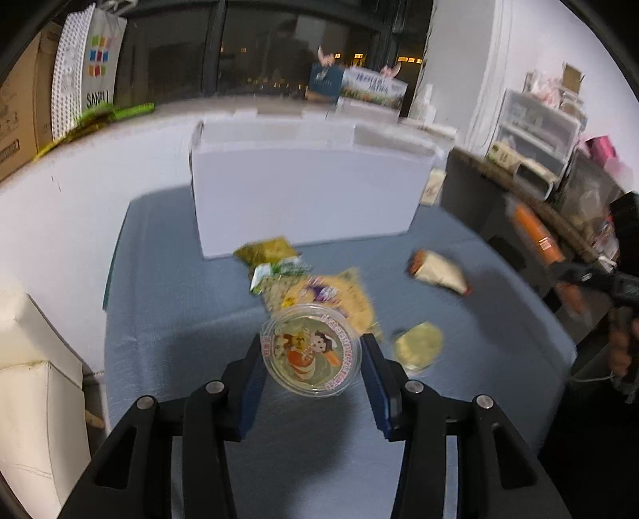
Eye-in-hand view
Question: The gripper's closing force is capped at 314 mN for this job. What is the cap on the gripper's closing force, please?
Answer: The closing force is capped at 314 mN.

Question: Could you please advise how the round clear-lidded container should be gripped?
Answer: Grip it gently by its sides so that the plastic isn't crushed.

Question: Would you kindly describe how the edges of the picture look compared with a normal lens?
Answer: Curved by wide-angle distortion, with dark corners.

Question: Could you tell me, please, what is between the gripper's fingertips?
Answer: A round container with a printed, clear lid.

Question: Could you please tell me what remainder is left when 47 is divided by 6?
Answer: 5

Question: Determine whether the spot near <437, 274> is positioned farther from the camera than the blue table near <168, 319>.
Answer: Yes.

